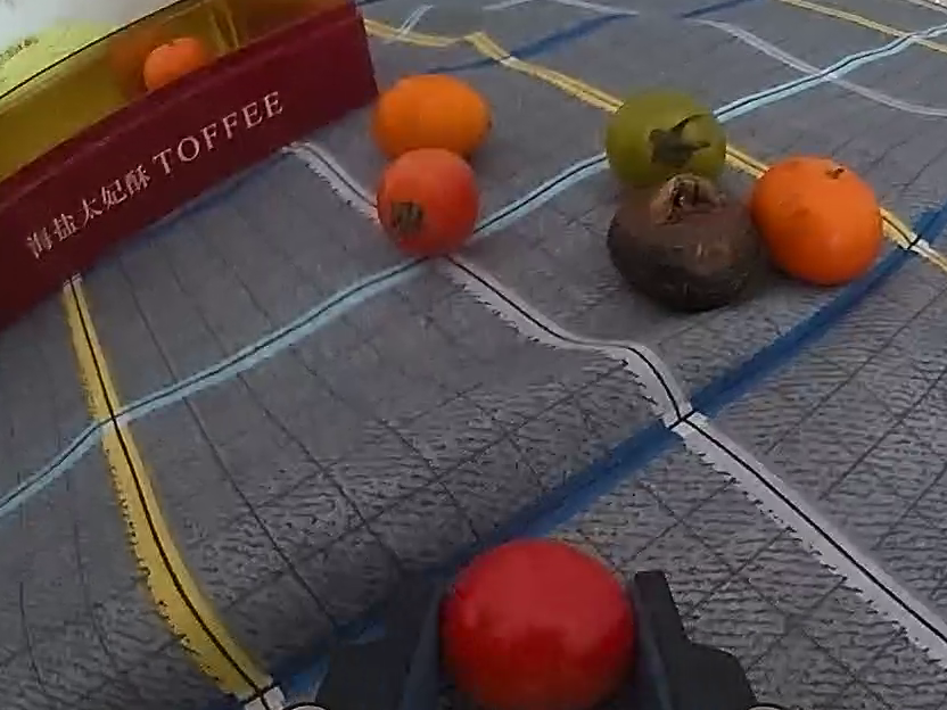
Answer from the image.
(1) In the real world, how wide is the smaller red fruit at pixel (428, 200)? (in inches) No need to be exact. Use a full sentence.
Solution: A gripper closing on the smaller red fruit at pixel (428, 200) needs an opening of about 1 in.
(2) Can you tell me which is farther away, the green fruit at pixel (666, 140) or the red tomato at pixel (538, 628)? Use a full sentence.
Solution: Of the green fruit at pixel (666, 140) and the red tomato at pixel (538, 628), the one farther from the camera is the green fruit.
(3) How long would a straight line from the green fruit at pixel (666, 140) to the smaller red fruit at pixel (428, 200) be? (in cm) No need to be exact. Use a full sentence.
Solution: Measured in 3D, the distance from the green fruit at pixel (666, 140) to the smaller red fruit at pixel (428, 200) is 7 cm.
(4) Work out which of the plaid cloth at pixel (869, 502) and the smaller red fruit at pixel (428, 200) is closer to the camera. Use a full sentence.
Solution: Between the plaid cloth at pixel (869, 502) and the smaller red fruit at pixel (428, 200), the one closer to the camera is the plaid cloth.
